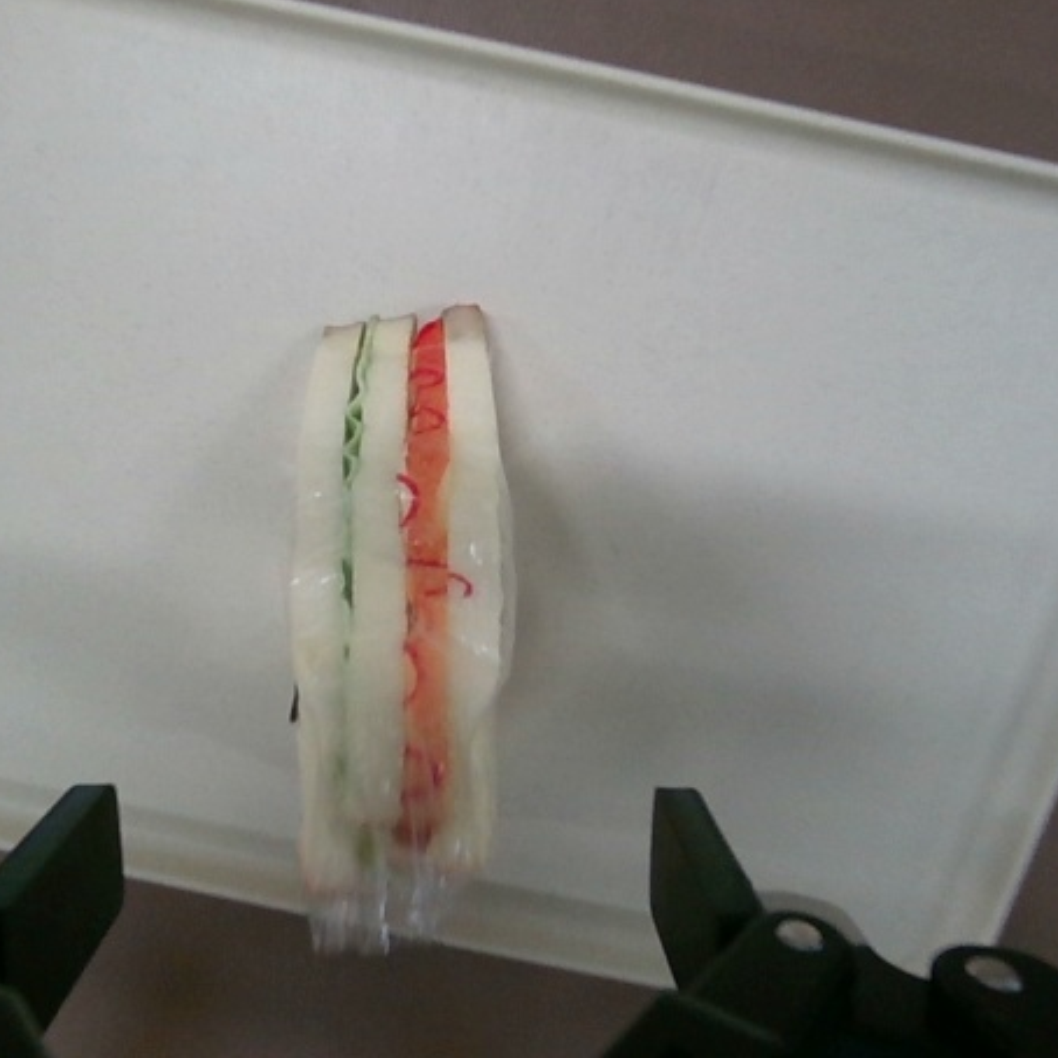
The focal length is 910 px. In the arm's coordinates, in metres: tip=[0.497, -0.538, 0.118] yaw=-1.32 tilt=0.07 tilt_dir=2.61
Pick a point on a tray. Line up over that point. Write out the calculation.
Tray: pixel (851, 388)
Where the gripper would land: (415, 701)
Error right in the image ≈ 0.119 m
Error up in the image ≈ 0.063 m
Image right, in the arm's axes = (cos(yaw), sin(yaw)) = (cos(-1.32), sin(-1.32)) = (0.248, -0.969)
Image up, in the arm's axes = (-sin(yaw), cos(yaw)) = (0.969, 0.248)
Move = error right · image right + error up · image up = 0.119 · (0.248, -0.969) + 0.063 · (0.969, 0.248) = (0.091, -0.100) m
Target = tip + move = (0.497, -0.538) + (0.091, -0.100) = (0.588, -0.638) m
Distance to move = √(0.091² + (-0.100)²) = 0.135 m
Lined up before moving (within 0.02 m)? 0.135 ≥ 0.02, so no
